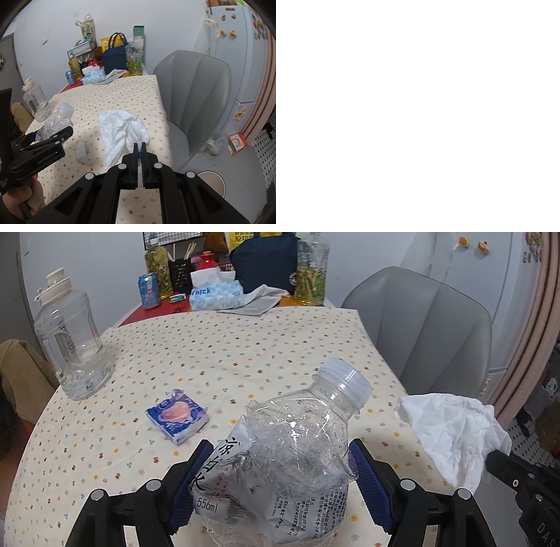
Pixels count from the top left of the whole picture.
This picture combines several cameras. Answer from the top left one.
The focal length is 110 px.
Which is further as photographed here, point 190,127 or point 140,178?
point 190,127

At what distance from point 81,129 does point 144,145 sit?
0.27 m

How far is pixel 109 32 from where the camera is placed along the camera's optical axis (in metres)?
0.71

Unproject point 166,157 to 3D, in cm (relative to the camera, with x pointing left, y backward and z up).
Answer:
(-6.2, -21.6, -8.6)

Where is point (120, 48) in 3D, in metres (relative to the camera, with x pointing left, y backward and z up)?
(0.110, -0.569, 0.444)

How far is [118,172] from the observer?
70 mm

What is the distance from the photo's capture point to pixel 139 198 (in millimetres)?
154

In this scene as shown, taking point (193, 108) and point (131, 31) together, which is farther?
point (131, 31)

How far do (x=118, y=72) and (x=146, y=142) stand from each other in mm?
623

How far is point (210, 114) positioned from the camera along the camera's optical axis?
0.38 m

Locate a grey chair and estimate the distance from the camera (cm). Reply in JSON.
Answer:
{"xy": [195, 96], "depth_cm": 49.1}

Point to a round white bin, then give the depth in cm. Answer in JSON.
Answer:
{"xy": [214, 183], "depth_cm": 40.7}

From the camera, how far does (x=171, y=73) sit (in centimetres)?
56.9

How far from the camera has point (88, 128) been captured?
0.31 meters

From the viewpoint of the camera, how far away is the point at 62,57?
31.37 inches

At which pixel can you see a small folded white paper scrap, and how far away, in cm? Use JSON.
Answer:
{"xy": [83, 152], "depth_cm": 23.3}

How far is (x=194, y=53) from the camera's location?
46.0cm

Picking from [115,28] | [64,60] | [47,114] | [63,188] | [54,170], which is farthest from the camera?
[64,60]

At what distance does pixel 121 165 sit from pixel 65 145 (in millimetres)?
280

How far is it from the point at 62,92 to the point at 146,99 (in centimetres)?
65.7

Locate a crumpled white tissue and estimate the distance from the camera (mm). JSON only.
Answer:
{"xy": [122, 131], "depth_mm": 133}

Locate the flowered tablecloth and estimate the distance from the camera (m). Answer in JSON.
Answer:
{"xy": [110, 96], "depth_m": 0.433}
